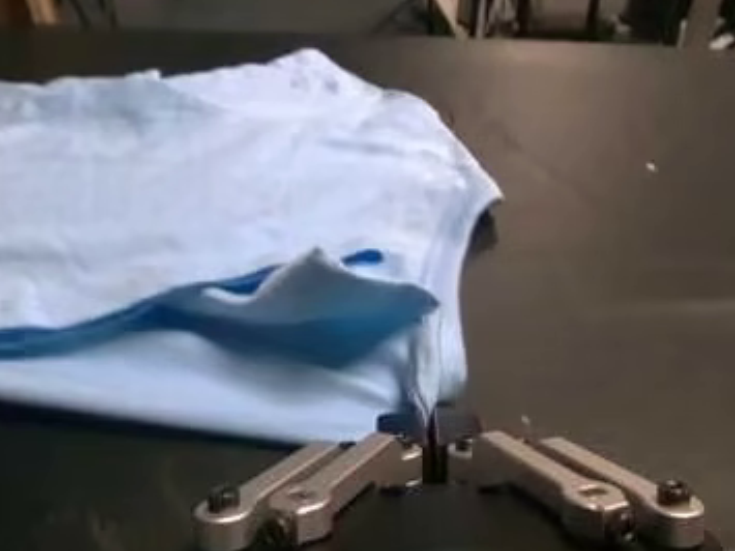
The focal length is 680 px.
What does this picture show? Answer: A gripper holds or touches the edge of a light blue piece of clothing lying on a dark surface.
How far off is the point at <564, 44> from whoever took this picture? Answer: About 0.577 m.
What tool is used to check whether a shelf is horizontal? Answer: A spirit level
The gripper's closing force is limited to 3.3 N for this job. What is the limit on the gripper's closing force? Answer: 3.3 N
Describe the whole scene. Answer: A light blue garment with a darker blue strip lies on a dark, flat surface. A gripper with metal linkages reaches in from the bottom and has its jaws at the edge of the fabric. The background at the top is blurry and cluttered.
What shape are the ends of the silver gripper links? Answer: The ends of the links are rounded.
